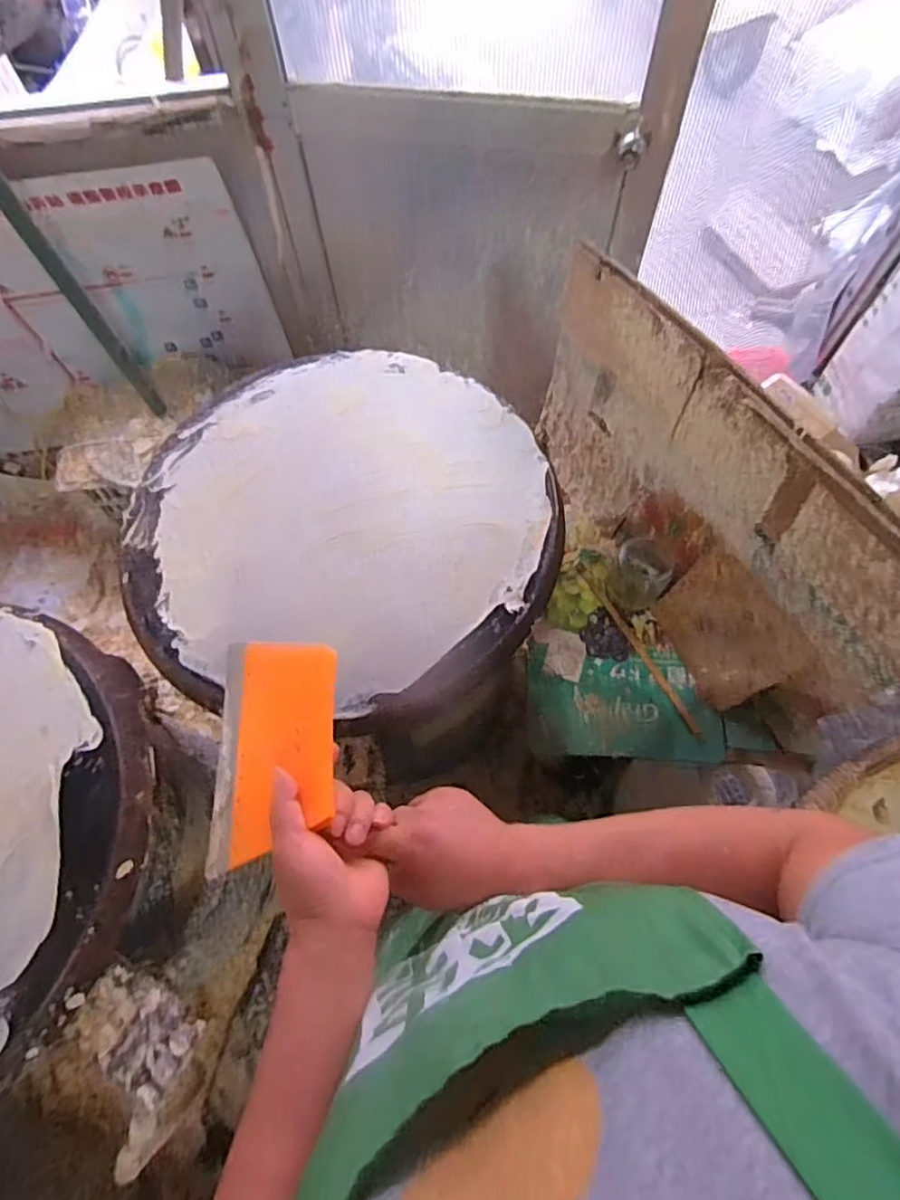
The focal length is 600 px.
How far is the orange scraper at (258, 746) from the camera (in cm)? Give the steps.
Opposite edges: (249, 643), (222, 880)
Physical size ≈ 19.9 cm
Apparent size = √((249 − 222)² + (880 − 643)²) = 239 px
Depth = focal length × physical size / apparent size = 600 × 19.9 / 239 = 50.0 cm
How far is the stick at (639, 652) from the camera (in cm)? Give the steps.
Opposite edges: (577, 563), (701, 735)
Physical size ≈ 35.9 cm
Apparent size = √((701 − 577)² + (735 − 563)²) = 212 px
Depth = focal length × physical size / apparent size = 600 × 35.9 / 212 = 101.6 cm
